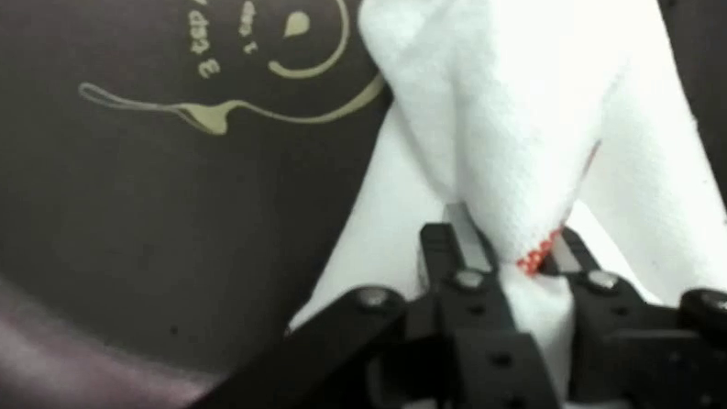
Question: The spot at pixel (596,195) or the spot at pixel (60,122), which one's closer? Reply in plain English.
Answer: Closer: the spot at pixel (596,195)

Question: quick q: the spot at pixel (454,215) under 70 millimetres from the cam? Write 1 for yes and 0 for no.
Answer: 0

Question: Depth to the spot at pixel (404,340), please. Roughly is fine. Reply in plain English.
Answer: 121 millimetres from the camera.

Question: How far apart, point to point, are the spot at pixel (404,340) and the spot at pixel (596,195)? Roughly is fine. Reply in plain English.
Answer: 69 millimetres or so.

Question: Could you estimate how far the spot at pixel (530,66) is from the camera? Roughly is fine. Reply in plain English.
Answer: 139 millimetres from the camera.

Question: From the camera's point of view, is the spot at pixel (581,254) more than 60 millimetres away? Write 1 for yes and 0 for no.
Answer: 1

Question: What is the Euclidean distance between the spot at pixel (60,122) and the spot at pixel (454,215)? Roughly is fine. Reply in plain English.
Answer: It's about 118 millimetres.

